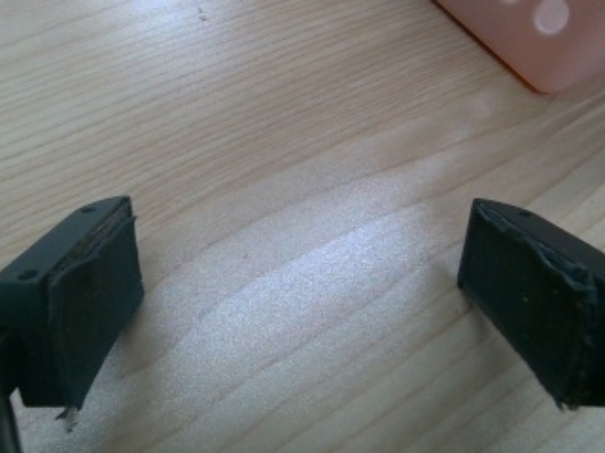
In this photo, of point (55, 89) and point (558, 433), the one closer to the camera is point (558, 433).
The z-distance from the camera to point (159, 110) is 12.4 centimetres.
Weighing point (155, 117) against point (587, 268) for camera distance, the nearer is point (587, 268).
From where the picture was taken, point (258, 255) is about 10.9 centimetres away.
